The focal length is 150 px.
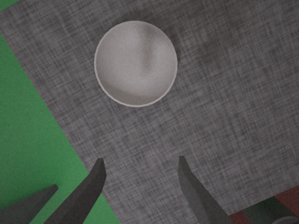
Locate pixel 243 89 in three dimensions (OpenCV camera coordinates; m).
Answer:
(0.171, -0.042, 0.275)

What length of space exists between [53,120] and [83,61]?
3.202 ft

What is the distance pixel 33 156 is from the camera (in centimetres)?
109.1

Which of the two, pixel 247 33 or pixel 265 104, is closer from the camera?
pixel 247 33

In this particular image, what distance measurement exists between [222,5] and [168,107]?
19.1 cm

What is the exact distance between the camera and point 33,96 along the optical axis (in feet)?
3.34

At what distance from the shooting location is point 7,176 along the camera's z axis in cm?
111.3

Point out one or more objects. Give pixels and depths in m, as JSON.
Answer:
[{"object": "bowl", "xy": [135, 63], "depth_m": 0.259}]

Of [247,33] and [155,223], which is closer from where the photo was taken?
[247,33]

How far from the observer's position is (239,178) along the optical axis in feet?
1.01

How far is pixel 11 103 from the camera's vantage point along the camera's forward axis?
1021 mm

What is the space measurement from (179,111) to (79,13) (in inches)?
9.32

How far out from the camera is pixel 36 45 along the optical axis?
0.831ft

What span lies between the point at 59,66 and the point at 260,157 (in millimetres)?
415

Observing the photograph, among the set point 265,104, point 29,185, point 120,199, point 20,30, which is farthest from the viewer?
point 29,185

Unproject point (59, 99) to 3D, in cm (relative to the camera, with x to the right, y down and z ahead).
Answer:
(-16.1, -2.1, 27.0)

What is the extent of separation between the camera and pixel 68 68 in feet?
0.86

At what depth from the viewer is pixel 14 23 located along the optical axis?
24.7 centimetres
